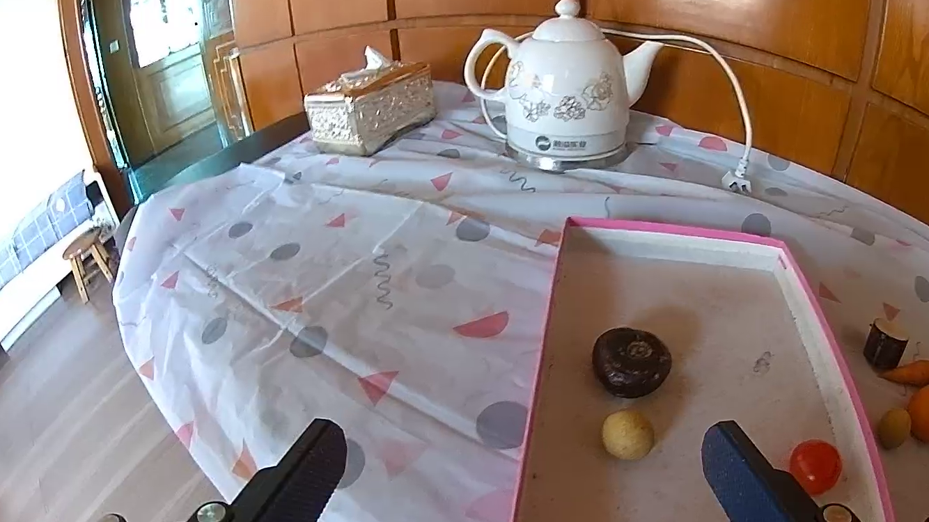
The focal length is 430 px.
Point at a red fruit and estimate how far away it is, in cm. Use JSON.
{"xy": [814, 466], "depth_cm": 17.0}
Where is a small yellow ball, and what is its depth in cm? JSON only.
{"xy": [628, 436], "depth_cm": 19.3}
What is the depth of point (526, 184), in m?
0.434
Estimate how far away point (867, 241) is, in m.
0.337
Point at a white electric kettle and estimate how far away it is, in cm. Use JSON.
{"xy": [569, 94], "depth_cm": 41.8}
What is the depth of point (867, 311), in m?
0.295
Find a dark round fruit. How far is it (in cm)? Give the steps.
Pixel: (631, 362)
Endpoints: (591, 357), (670, 370)
Size in the image = √((670 - 591)² + (370 - 357)²) = 80 px
Physical size ≈ 4.5 cm
Distance from the camera = focal length · physical size / size in the image = 430 · 4.5 / 80 = 24.2 cm
